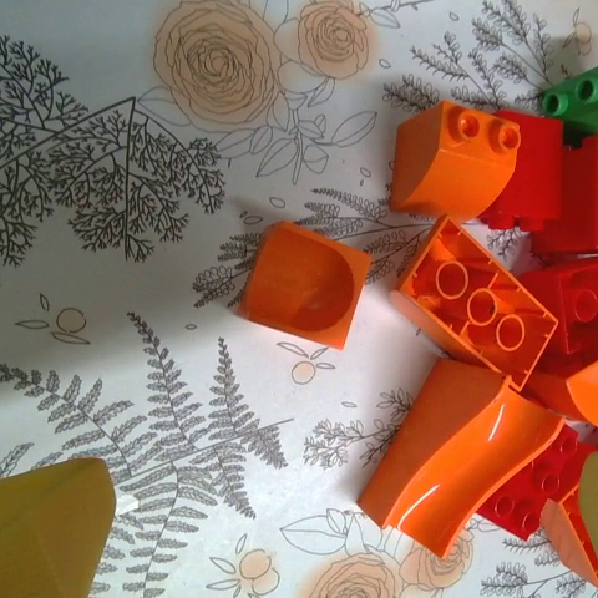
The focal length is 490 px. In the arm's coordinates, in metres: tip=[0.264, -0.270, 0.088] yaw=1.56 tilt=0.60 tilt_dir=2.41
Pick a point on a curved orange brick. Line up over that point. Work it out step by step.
Curved orange brick: at (464, 455)
Going straight down, the gripper lands at: (254, 402)
Error right in the picture ≈ 0.065 m
Error up in the picture ≈ -0.019 m
Picture right, in the arm's axes = (cos(yaw), sin(yaw)) = (cos(1.56), sin(1.56)) = (0.011, 1.000)
Picture up, in the arm's axes = (-sin(yaw), cos(yaw)) = (-1.000, 0.011)
Move = error right × picture right + error up × picture up = 0.065 × (0.011, 1.000) + (-0.019) × (-1.000, 0.011) = (0.020, 0.065) m
New position = tip + move = (0.264, -0.270) + (0.020, 0.065) = (0.284, -0.205) m
Distance to move = √(0.020² + 0.065²) = 0.068 m
Lined up before the move (within 0.02 m)? 0.068 ≥ 0.02, so no
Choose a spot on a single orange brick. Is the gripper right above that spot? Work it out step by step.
Single orange brick: at (305, 284)
Going straight down, the gripper lands at: (254, 402)
Error right in the picture ≈ 0.015 m
Error up in the picture ≈ 0.039 m
Picture right, in the arm's axes = (cos(yaw), sin(yaw)) = (cos(1.56), sin(1.56)) = (0.011, 1.000)
Picture up, in the arm's axes = (-sin(yaw), cos(yaw)) = (-1.000, 0.011)
Move = error right × picture right + error up × picture up = 0.015 × (0.011, 1.000) + 0.039 × (-1.000, 0.011) = (-0.039, 0.015) m
New position = tip + move = (0.264, -0.270) + (-0.039, 0.015) = (0.225, -0.255) m
Distance to move = √((-0.039)² + 0.015²) = 0.042 m
Lined up (within 0.02 m)? 0.042 ≥ 0.02, so no
